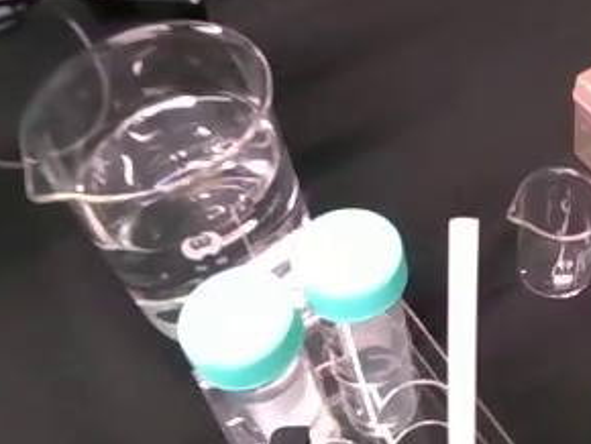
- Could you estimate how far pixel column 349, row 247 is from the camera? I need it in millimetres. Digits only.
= 245
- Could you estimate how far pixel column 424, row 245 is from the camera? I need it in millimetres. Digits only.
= 391
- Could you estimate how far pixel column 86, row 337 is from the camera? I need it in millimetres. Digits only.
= 399
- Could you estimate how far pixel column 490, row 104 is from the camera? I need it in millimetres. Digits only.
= 437
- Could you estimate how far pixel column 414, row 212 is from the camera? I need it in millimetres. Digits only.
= 404
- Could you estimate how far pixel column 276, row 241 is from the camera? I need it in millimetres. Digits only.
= 334
